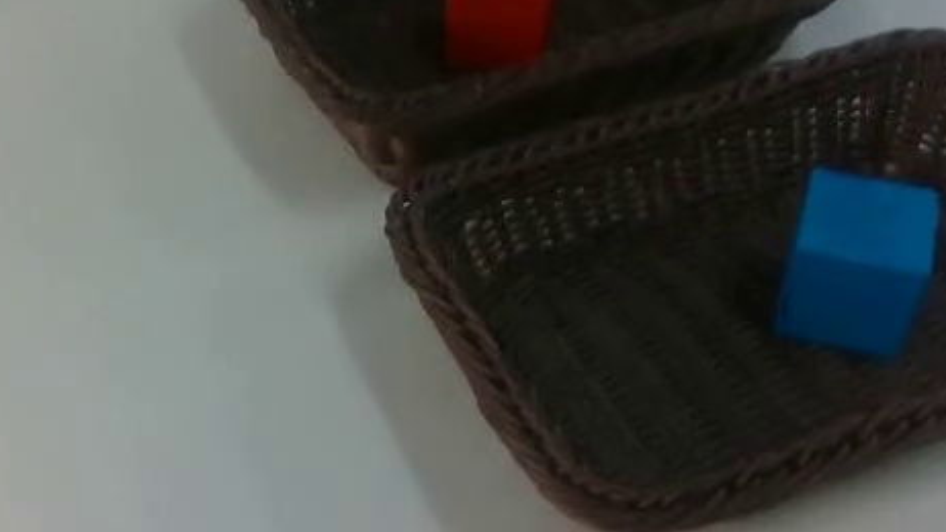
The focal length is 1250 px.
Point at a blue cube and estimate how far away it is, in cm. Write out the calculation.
Location: (858, 273)
Opposite edges: (841, 349), (880, 179)
Span in pixels = sqrt((880 - 841)**2 + (349 - 179)**2) = 174 px
Actual span ~ 6.9 cm
Depth = focal length * actual span / span in pixels = 1250 * 6.9 / 174 = 49.6 cm
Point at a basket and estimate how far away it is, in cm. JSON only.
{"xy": [594, 264], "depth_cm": 55.5}
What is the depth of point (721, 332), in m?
0.526
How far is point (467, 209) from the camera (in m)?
0.531
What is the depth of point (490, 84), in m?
0.552
